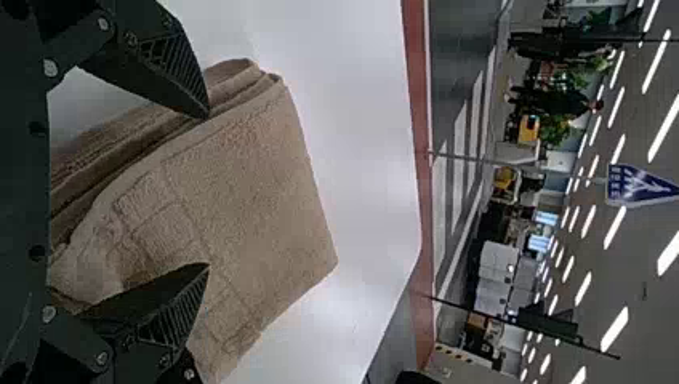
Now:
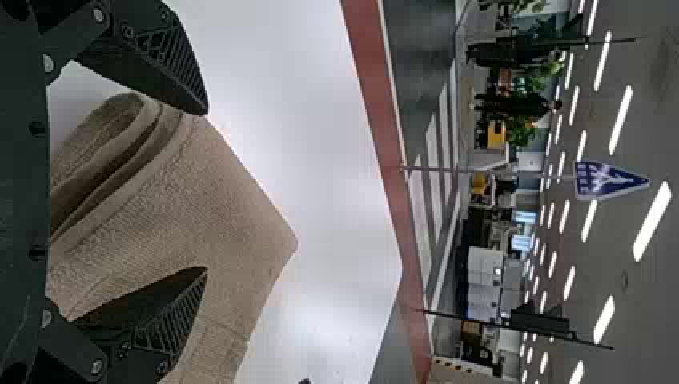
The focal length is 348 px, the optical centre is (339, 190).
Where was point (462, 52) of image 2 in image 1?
[503, 39]
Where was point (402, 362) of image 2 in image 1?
[404, 344]
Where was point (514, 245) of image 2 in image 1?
[531, 245]
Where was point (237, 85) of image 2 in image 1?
[294, 35]
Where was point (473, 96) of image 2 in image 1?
[509, 88]
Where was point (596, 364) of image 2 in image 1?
[600, 371]
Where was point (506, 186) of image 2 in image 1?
[531, 184]
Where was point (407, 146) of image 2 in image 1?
[435, 132]
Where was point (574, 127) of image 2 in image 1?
[612, 129]
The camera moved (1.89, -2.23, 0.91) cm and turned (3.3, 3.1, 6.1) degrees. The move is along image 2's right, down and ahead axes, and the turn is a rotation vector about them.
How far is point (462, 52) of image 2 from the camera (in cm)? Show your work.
Same point in image 1: (503, 39)
Lens distortion: small
Without the rotation = (503, 39) rotated by (-3.3, -3.1, -6.1) degrees = (462, 51)
Shift in y = 51 - 52 = -1 px, too small to triangulate
Estimated depth: about 628.7 cm
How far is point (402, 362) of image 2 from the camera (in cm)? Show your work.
Same point in image 1: (404, 344)
Lens distortion: small
Without the rotation = (404, 344) rotated by (-3.3, -3.1, -6.1) degrees = (403, 360)
Shift in y = 360 - 362 = -2 px, too small to triangulate
Estimated depth: about 429.7 cm
